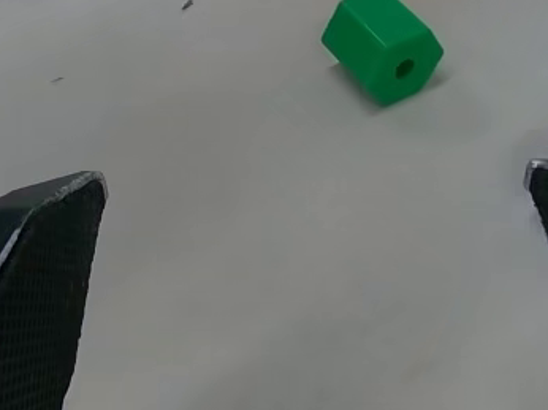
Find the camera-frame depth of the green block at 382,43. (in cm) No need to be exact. Estimated at 20 centimeters.
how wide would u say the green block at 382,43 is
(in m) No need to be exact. Around 0.03 meters across.
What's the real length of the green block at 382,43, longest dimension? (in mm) 40 millimeters.
